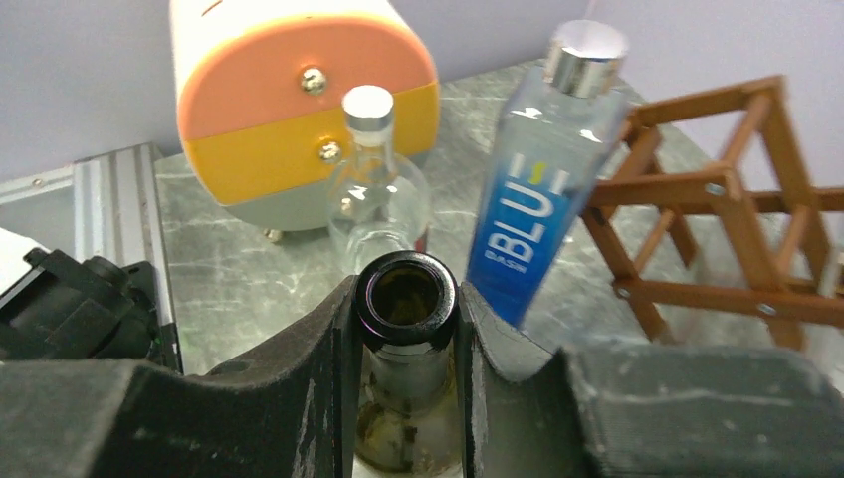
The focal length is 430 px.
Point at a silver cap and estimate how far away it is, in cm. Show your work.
Location: (587, 54)
Edge pixels: (551, 47), (617, 69)
Size in pixels = sqrt((617 - 551)^2 + (69 - 47)^2) = 70 px
Actual size ≈ 3.2 cm
Distance = focal length * actual size / size in pixels = 430 * 3.2 / 70 = 19.7 cm
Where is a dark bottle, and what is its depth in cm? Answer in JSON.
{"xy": [408, 442], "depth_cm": 18.4}
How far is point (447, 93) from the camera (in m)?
0.663
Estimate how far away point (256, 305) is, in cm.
45.3
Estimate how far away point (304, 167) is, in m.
0.404
